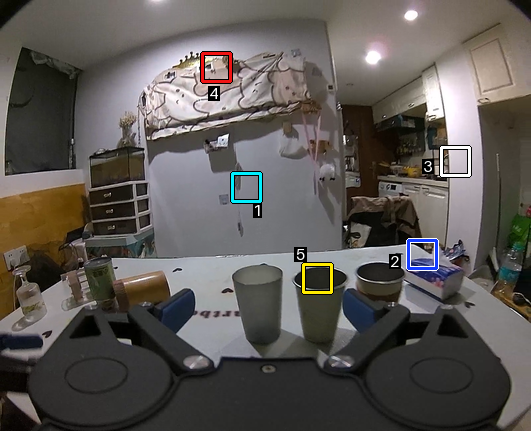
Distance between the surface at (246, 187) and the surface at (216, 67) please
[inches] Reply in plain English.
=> The straight-line distance between the surface at (246, 187) and the surface at (216, 67) is 28.8 inches.
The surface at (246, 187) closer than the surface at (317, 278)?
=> no
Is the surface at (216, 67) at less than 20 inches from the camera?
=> no
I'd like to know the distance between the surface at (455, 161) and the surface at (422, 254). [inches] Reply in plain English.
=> The vector from the surface at (455, 161) to the surface at (422, 254) has a length of 56.0 inches.
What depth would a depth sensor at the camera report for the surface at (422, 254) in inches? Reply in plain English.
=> Seen from the camera, the surface at (422, 254) lies at a depth of 25.7 inches.
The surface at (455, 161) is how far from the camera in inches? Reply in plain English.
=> The distance between the lens and the surface at (455, 161) is 58.4 inches.
